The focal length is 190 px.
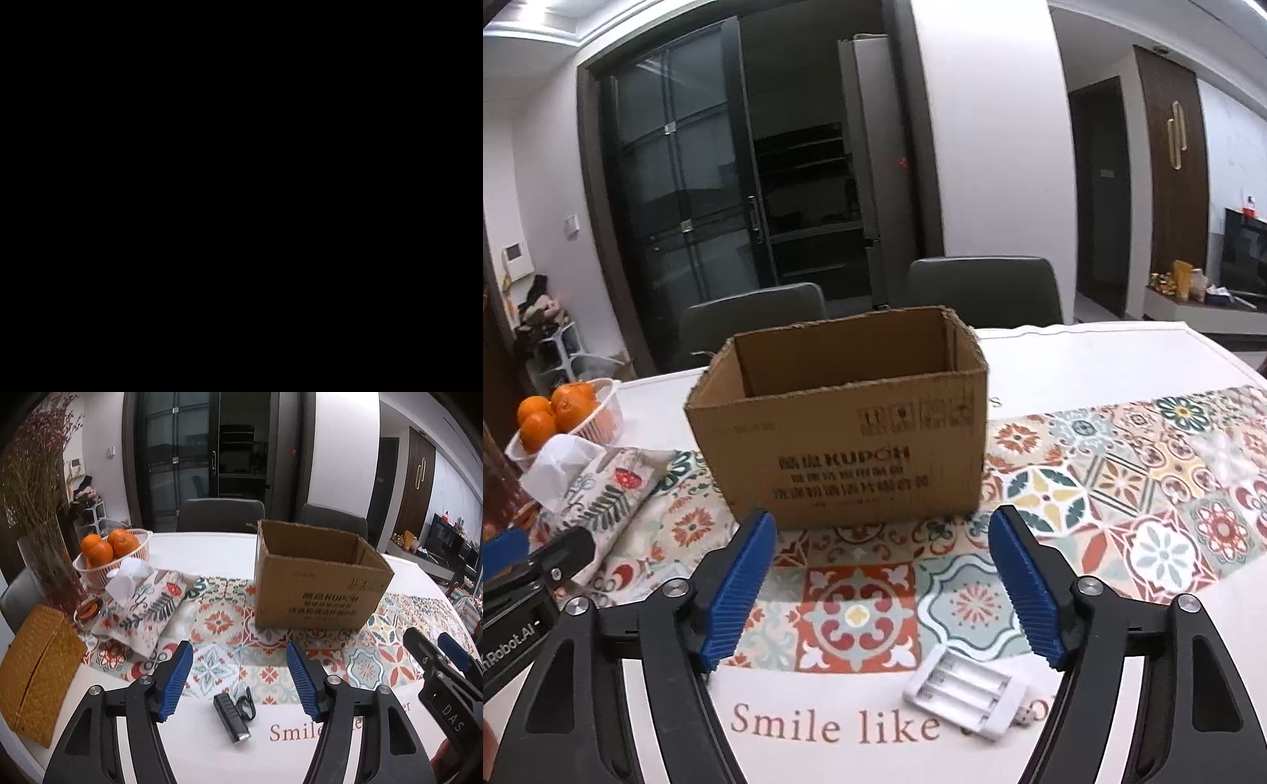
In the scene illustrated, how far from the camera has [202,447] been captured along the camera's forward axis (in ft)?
3.57

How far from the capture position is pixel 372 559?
0.948ft

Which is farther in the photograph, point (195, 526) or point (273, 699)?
point (195, 526)

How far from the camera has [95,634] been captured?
0.843 ft

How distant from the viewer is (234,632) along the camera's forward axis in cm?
32.0

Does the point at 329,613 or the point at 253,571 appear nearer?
the point at 329,613

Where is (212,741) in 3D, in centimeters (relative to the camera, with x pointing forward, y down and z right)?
(18.2, 18.5, -3.5)

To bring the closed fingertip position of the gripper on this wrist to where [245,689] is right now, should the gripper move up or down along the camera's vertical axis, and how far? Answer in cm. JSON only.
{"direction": "down", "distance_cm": 9.7}

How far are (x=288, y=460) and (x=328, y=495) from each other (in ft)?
1.45

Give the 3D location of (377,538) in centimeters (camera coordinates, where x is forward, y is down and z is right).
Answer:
(233.3, -97.3, 228.3)

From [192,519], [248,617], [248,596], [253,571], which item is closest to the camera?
[248,617]

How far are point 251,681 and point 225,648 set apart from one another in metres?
0.07

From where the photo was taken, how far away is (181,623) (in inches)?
13.04

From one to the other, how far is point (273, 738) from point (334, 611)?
22.3cm

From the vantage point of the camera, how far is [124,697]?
0.207 feet

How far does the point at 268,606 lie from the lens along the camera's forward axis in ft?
0.94

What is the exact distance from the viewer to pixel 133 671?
0.25 meters

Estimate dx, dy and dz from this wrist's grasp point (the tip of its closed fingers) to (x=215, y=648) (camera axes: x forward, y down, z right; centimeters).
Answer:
(16.3, 5.0, -3.9)

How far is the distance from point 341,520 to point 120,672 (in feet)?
3.23

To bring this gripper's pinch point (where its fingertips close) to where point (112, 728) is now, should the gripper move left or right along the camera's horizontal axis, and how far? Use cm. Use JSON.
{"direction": "left", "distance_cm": 5.9}

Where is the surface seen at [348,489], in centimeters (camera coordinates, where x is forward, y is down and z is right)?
(111.3, -85.9, 87.0)

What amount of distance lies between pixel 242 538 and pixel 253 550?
0.319ft

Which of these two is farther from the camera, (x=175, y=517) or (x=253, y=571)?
(x=175, y=517)

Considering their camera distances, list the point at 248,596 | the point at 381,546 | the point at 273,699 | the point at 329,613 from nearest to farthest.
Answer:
the point at 273,699 < the point at 329,613 < the point at 248,596 < the point at 381,546

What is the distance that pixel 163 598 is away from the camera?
1.027ft

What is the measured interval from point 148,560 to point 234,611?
33.0 cm

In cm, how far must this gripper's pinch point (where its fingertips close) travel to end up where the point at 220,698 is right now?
12.4
